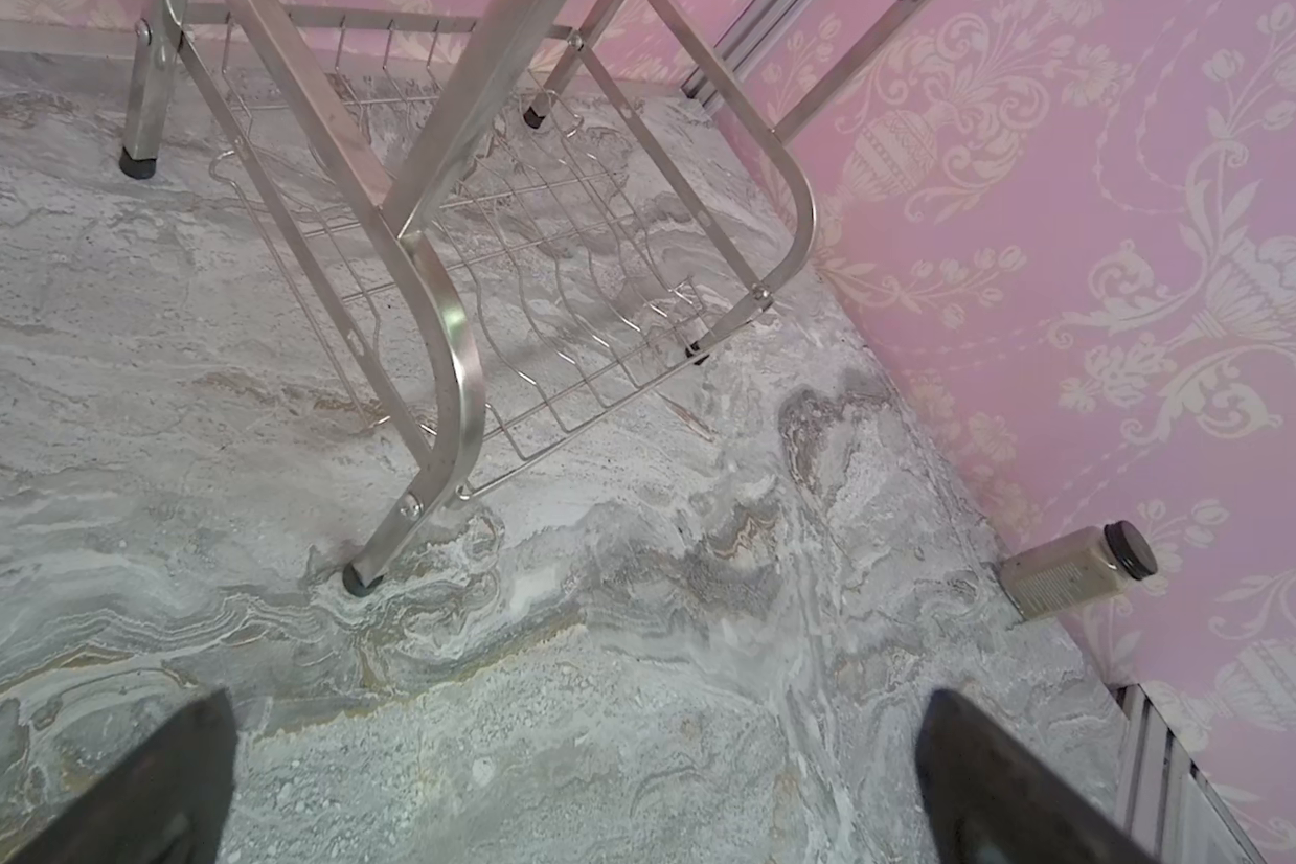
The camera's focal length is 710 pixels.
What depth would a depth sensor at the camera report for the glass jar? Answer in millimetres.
~580 millimeters
